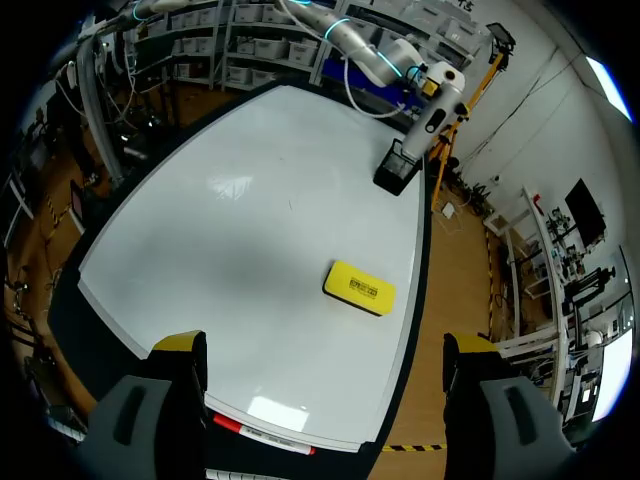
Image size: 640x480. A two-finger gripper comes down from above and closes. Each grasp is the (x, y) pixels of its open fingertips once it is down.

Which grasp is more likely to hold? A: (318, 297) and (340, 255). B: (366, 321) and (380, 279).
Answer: B

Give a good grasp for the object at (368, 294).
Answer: [[339, 312], [351, 264]]

